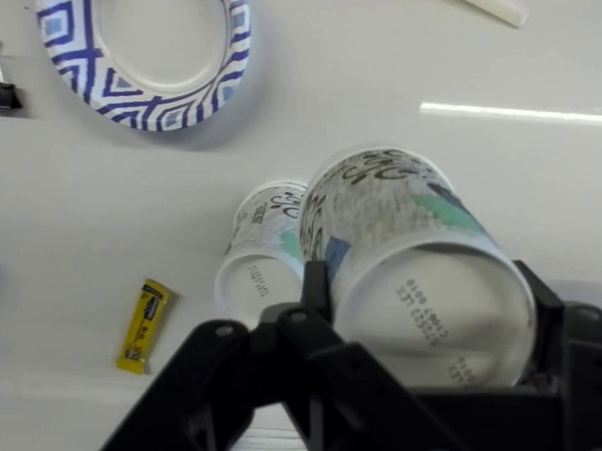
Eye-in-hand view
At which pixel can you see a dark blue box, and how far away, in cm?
Not visible
Camera-to-pixel 321,18 range (cm)? Just the number.
35.1
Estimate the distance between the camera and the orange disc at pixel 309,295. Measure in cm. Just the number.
Not in view
Of the two, the patterned dish at pixel 161,115 and pixel 83,309, which is closest to the camera?
patterned dish at pixel 161,115
